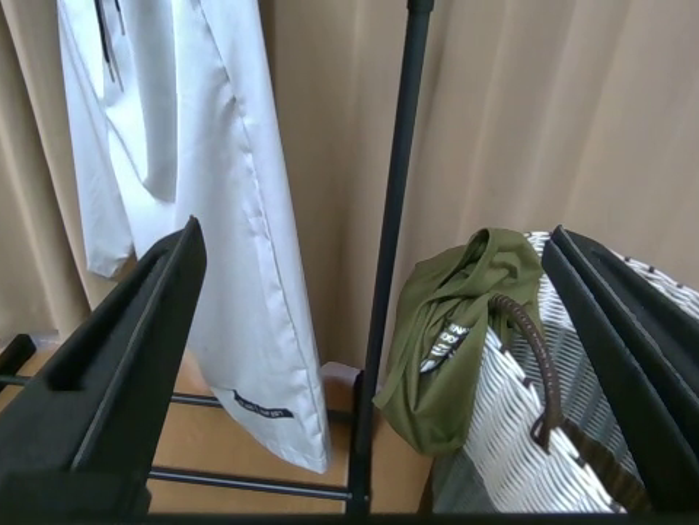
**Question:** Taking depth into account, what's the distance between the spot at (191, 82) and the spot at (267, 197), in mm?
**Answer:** 119mm

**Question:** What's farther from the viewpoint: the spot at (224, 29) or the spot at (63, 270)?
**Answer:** the spot at (63, 270)

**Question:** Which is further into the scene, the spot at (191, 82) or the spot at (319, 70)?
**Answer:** the spot at (319, 70)

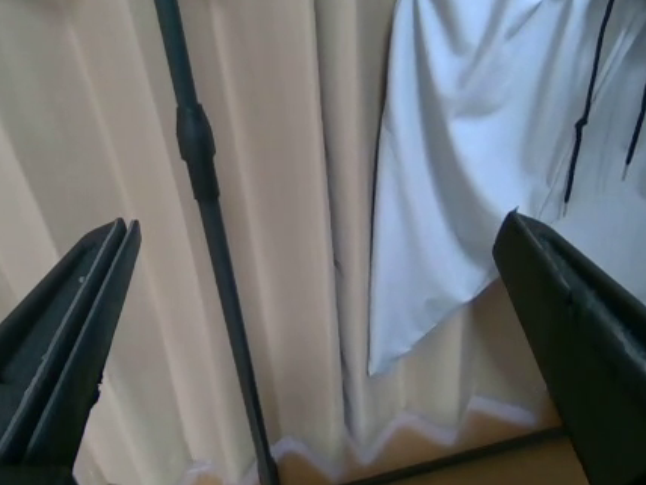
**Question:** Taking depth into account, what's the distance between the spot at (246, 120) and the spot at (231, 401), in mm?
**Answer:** 529mm

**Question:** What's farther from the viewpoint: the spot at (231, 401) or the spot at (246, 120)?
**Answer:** the spot at (231, 401)

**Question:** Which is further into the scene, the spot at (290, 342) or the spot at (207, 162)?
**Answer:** the spot at (290, 342)

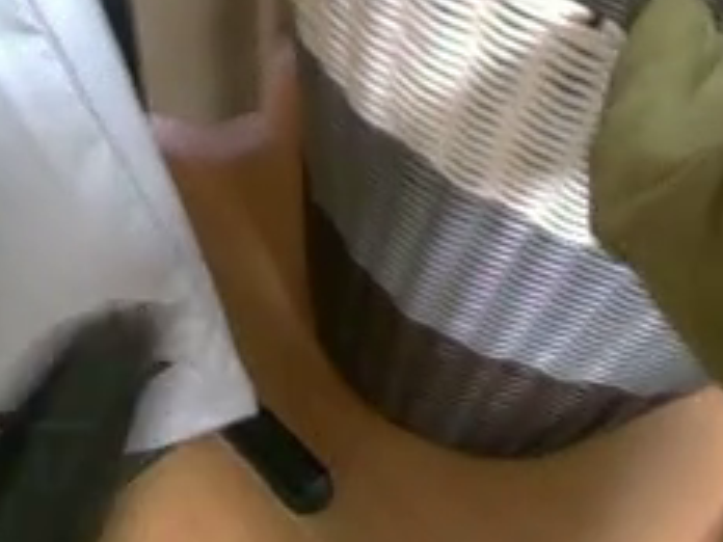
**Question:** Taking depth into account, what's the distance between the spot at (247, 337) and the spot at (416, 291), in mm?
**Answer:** 243mm

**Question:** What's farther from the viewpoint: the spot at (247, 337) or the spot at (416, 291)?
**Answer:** the spot at (247, 337)

